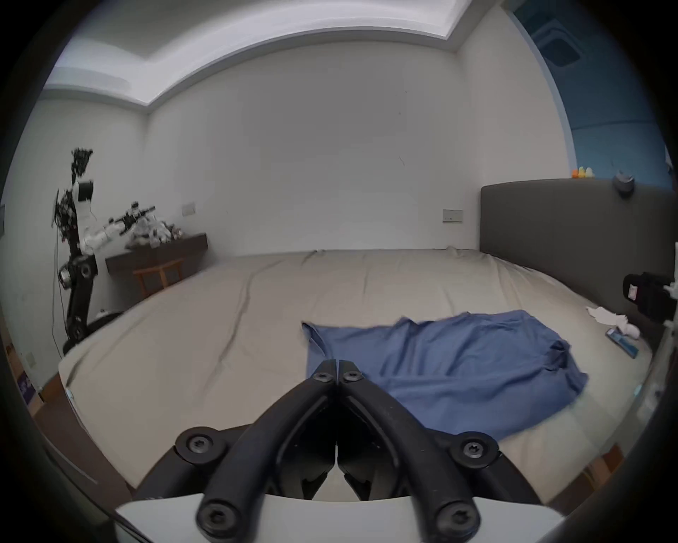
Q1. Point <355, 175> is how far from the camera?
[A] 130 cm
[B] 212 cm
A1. A

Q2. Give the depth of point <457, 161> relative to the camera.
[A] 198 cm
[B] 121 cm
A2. B

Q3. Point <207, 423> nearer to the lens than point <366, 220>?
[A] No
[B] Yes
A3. B

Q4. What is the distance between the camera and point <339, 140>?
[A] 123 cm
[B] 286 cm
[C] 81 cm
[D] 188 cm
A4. A

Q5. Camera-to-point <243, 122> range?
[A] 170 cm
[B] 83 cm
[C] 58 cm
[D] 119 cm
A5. D

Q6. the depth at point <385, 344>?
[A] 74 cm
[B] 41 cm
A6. B

